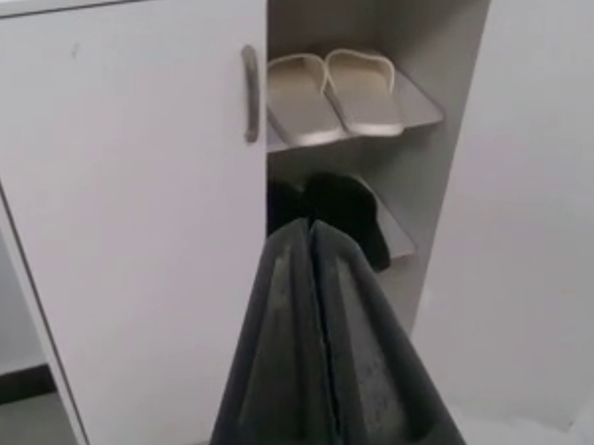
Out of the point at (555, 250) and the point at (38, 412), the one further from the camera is the point at (38, 412).
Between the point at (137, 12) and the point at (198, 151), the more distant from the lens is the point at (198, 151).
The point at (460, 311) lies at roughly eighty-eight centimetres from the camera.
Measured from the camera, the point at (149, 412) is eighty-four centimetres away.
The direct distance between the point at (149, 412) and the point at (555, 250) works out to fifty-four centimetres.
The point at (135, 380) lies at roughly seventy-nine centimetres from the camera.
